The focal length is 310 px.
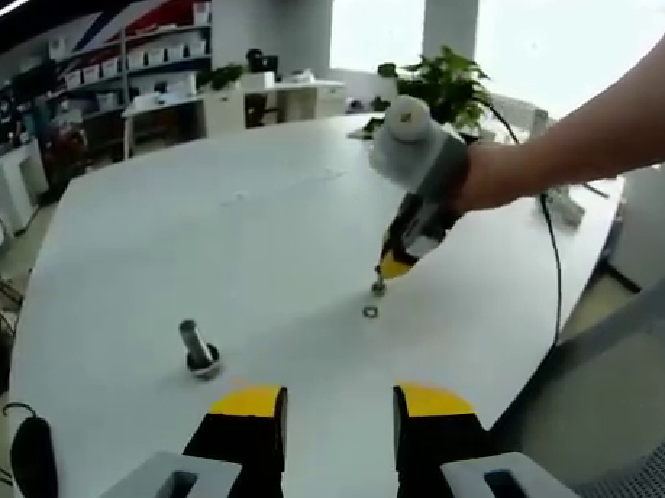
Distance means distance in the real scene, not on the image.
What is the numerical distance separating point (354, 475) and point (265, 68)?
3.917 m

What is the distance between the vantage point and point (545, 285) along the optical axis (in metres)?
0.403

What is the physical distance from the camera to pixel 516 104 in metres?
1.939

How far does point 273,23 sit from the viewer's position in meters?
4.106

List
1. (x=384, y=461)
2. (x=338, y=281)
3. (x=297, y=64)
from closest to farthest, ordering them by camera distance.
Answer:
(x=384, y=461) < (x=338, y=281) < (x=297, y=64)

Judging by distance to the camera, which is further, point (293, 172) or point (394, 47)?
point (394, 47)

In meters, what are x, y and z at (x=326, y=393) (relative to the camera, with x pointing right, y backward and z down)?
(-0.006, -0.274, 0.139)

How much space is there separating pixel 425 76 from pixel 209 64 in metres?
4.600

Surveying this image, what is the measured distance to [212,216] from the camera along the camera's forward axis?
550mm

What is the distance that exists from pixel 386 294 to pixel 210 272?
24.6 centimetres

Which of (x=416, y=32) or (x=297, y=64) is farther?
(x=297, y=64)

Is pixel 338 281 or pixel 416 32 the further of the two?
pixel 416 32

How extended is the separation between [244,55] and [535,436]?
5.489m

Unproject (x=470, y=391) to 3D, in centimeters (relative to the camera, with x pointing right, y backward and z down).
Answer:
(14.2, -27.0, 14.7)

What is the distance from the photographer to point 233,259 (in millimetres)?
443

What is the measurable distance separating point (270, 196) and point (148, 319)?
1.197ft

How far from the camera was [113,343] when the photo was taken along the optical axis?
0.296 metres

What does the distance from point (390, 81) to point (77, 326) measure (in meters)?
3.508

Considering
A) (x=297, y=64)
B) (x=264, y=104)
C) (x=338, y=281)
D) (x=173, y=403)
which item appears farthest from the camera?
(x=297, y=64)

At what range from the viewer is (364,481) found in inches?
7.90

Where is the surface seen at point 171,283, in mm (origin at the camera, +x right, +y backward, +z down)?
(-230, -394, 48)

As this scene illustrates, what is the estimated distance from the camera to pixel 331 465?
8.39 inches

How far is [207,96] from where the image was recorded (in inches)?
95.56
